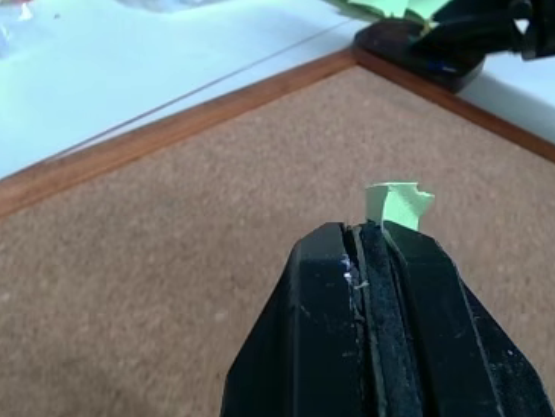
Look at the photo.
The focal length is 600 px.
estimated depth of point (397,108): 14in.
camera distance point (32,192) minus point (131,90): -4in.
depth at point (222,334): 8in.
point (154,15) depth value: 17in.
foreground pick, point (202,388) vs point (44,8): Point (202,388).
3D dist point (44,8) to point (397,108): 10in.
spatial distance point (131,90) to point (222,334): 8in.
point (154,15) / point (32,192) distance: 9in.
